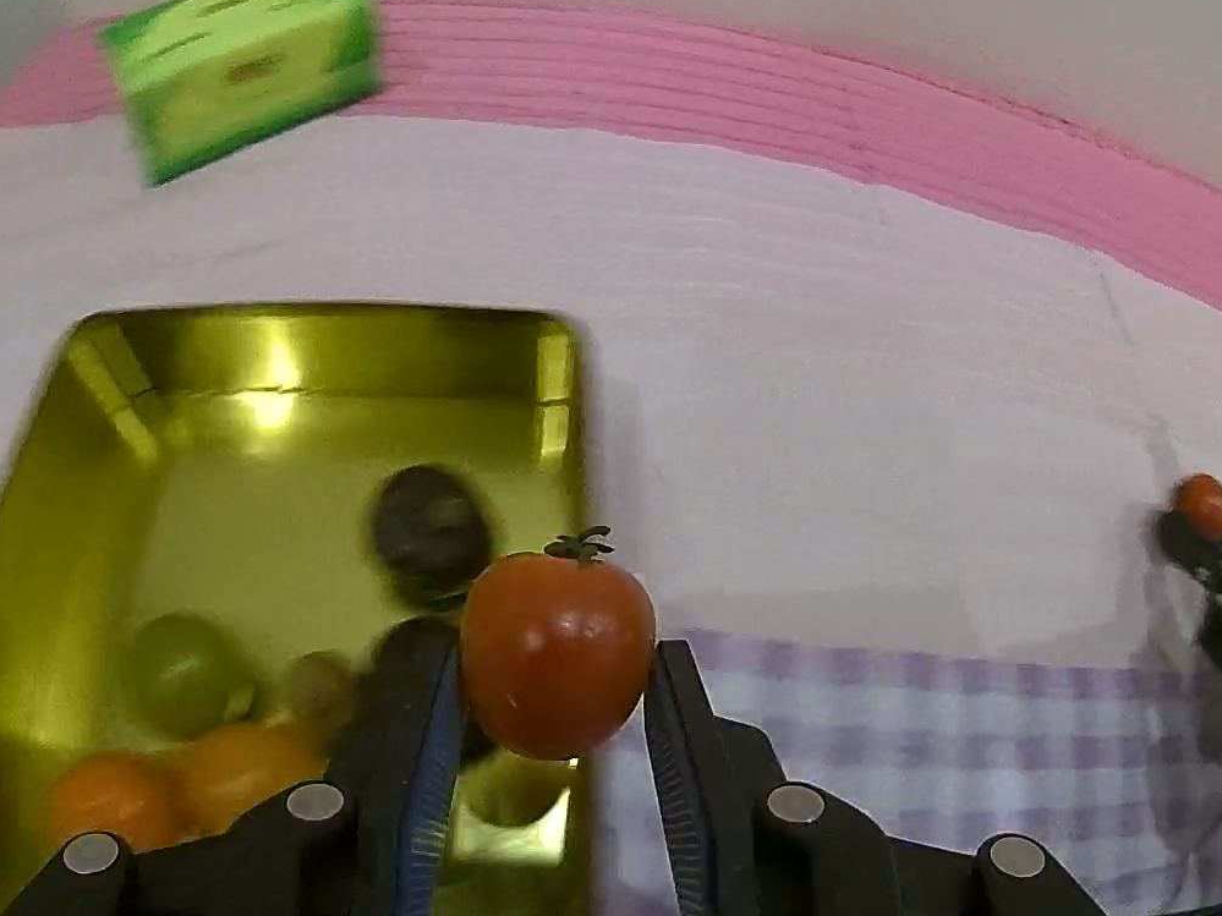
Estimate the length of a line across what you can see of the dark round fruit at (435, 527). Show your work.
Physical size ≈ 3.4 cm
Edges: (375, 558), (481, 505)
Size in pixels = sqrt((481 - 375)^2 + (558 - 505)^2) = 119 px
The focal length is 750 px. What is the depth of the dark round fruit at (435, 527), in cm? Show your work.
Distance from the camera = focal length * physical size / size in pixels = 750 * 3.4 / 119 = 21.4 cm
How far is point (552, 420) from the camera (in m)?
0.256
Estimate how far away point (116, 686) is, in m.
0.200
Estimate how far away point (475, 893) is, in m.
0.180
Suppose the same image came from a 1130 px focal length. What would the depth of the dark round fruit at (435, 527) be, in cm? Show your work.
Distance from the camera = focal length * physical size / size in pixels = 1130 * 3.4 / 119 = 32.3 cm
